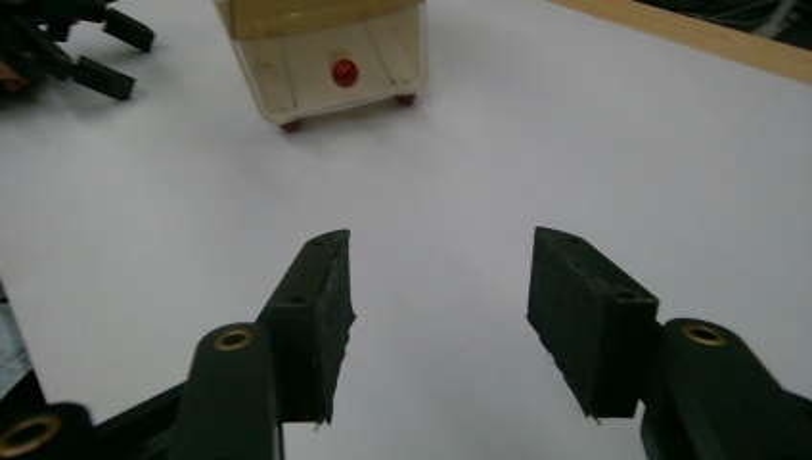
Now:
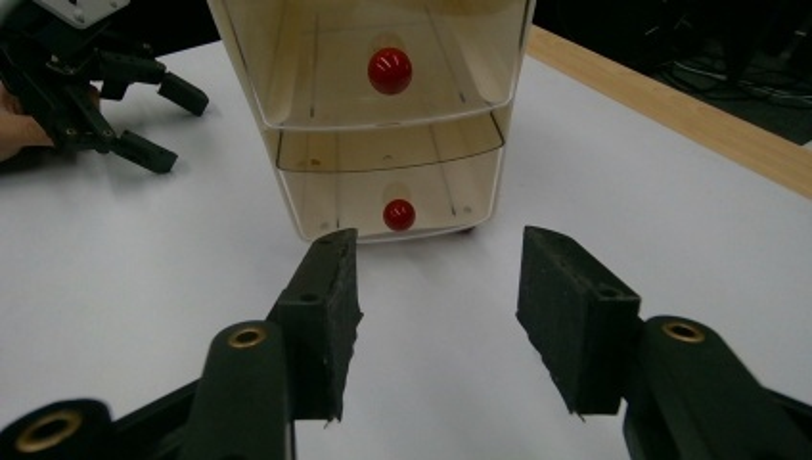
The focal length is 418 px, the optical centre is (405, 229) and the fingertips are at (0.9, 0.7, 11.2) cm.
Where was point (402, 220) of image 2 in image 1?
[348, 76]
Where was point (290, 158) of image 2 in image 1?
[244, 31]
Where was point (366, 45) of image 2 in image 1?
out of view
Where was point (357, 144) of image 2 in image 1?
[295, 10]
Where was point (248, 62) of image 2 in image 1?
out of view
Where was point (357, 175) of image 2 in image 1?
[299, 37]
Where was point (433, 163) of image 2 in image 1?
[359, 23]
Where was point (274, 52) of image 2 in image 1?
out of view
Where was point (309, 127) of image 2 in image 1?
out of view
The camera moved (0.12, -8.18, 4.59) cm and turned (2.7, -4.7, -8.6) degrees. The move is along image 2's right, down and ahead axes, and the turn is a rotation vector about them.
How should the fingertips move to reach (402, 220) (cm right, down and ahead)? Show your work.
In image 1: (348, 76)
Lens distortion: small
Without the rotation = (348, 76) rotated by (-2.7, 4.7, 8.6) degrees = (405, 95)
Parallax in y = 95 - 220 = -125 px
Pixels from centre = 95 - 229 = -134 px
Depth = (focal length * move down - pixels from centre * move ahead) / parallax = (418 * (-8.18) - (-134) * 4.59) / (-125) = (-3419.24 - (-615.06)) / (-125) = -2804.18 / (-125) = 22.4 cm
Right of the camera = (x - centre x) * depth / focal length = (402 - 405) * 22.4 / 418 = -0.2 cm
Down from the camera = (y - centre y) * depth / focal length = (220 - 229) * 22.4 / 418 = -0.5 cm
Offset = (right, down, depth) - fingertips = (-0.2, -0.5, 22.4) - (0.9, 0.7, 11.2) = (-1.1, -1.2, 11.2) cm
Between the fingers? no
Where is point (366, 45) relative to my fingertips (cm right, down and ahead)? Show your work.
In image 1: out of view, so can't triangulate
Estimated depth: about 16.9 cm
Right of the camera = (x - centre x) * depth / focal length = (366 - 405) * 16.9 / 418 = -1.6 cm
Down from the camera = (y - centre y) * depth / focal length = (45 - 229) * 16.9 / 418 = -7.4 cm
Offset = (right, down, depth) - fingertips = (-1.6, -7.4, 16.9) - (0.9, 0.7, 11.2) = (-2.5, -8.1, 5.7) cm
Between the fingers? no
